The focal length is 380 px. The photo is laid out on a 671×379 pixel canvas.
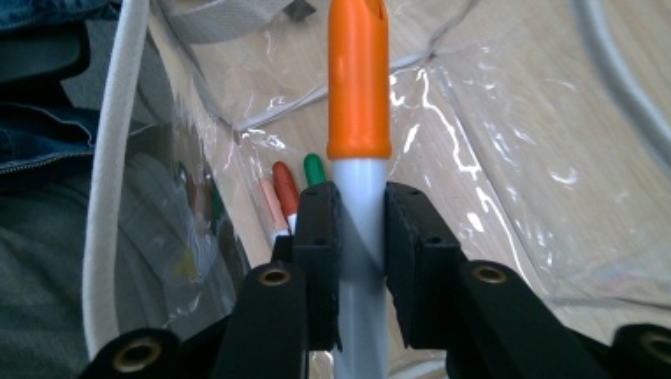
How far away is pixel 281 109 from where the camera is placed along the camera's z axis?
335 mm

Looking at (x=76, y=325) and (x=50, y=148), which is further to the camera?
(x=50, y=148)

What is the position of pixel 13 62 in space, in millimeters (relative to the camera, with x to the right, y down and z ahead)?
(-291, -115, 335)

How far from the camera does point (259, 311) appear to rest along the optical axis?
0.061m

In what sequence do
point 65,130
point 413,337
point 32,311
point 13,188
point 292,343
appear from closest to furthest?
1. point 292,343
2. point 413,337
3. point 32,311
4. point 13,188
5. point 65,130

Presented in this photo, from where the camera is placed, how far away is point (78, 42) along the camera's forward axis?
0.345 meters

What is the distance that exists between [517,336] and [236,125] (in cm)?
30.9

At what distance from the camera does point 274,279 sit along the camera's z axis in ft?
0.236

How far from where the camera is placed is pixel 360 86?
0.107 meters

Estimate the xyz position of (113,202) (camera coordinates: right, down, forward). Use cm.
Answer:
(-7.0, 0.4, 11.8)

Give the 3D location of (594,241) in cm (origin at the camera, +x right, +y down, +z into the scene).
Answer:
(21.6, 4.3, 32.2)

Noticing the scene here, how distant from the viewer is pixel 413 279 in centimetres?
7.7

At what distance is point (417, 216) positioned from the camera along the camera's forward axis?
8.6 centimetres

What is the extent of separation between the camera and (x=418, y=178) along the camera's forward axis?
0.328 m

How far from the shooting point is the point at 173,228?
348mm

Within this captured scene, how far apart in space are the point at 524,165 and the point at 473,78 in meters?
0.091

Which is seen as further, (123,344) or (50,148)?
(50,148)

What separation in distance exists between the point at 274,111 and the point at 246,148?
0.041 m

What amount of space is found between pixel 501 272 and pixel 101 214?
112 millimetres

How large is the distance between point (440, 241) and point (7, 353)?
0.279 metres

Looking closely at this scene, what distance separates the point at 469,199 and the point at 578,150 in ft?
0.361

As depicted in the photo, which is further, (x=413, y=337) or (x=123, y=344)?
(x=413, y=337)

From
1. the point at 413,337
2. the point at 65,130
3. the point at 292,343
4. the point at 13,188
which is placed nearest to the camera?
the point at 292,343
